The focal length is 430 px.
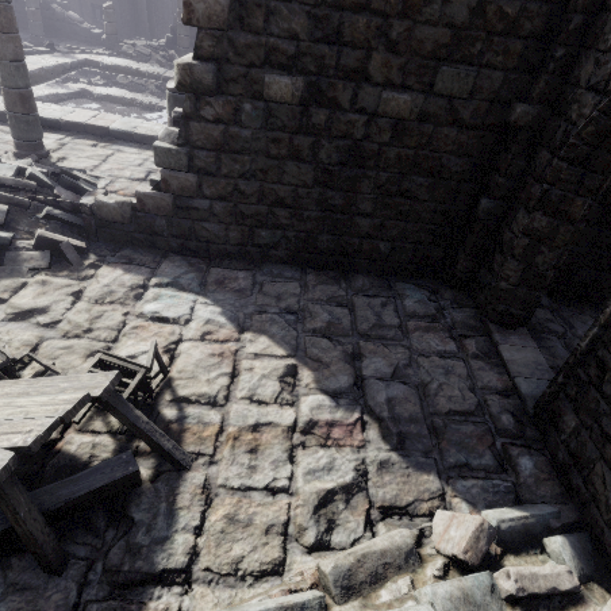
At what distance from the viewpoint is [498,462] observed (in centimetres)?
510

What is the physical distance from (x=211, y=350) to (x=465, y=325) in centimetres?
416

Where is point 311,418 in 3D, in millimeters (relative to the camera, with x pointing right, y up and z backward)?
(81, -1394, -5331)

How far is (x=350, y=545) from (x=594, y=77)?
607cm

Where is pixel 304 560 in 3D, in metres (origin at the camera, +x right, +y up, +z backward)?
(0.00, -2.37, -4.01)

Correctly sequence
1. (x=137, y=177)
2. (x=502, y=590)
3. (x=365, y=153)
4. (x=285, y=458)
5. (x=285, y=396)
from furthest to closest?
1. (x=137, y=177)
2. (x=365, y=153)
3. (x=285, y=396)
4. (x=285, y=458)
5. (x=502, y=590)

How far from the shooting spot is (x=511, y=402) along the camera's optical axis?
5.93 metres

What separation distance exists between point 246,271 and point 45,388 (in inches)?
158

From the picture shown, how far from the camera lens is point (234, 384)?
5627 millimetres

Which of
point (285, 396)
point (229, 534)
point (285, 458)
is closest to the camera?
point (229, 534)

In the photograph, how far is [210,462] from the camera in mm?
4699

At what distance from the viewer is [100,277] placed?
7.04 m

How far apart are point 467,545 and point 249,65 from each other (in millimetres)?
6448

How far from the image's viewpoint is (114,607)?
357cm

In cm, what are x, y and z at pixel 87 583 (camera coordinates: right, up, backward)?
(-183, -234, -369)

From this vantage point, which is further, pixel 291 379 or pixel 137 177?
pixel 137 177

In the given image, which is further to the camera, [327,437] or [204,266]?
[204,266]

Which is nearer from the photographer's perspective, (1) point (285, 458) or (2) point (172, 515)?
(2) point (172, 515)

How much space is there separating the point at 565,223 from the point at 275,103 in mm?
4495

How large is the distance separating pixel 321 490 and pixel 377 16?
6.01 metres

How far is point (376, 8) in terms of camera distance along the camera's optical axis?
574 centimetres

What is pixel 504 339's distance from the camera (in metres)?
6.80

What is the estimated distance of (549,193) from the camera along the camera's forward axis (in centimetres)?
579
